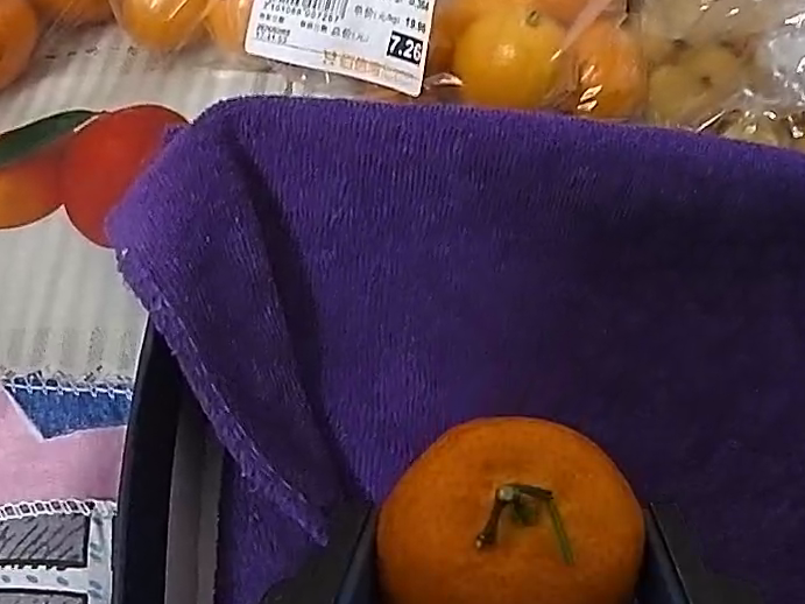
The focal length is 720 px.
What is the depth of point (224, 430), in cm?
11.8
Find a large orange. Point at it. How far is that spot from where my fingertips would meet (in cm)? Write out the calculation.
Where the fingertips would meet: pixel (508, 526), depth: about 13.1 cm
Large orange: pixel (512, 531), depth: about 9.3 cm
Forward = object depth - fingertip depth = 9.3 - 13.1 = -3.8 cm
Right of the fingertips: about 0.1 cm
Down from the fingertips: about -0.9 cm
Distance = sqrt(forward^2 + right^2 + down^2) = sqrt((-3.8)^2 + 0.1^2 + (-0.9)^2) = 3.9 cm
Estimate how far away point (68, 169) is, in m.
0.167
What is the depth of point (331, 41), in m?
0.179
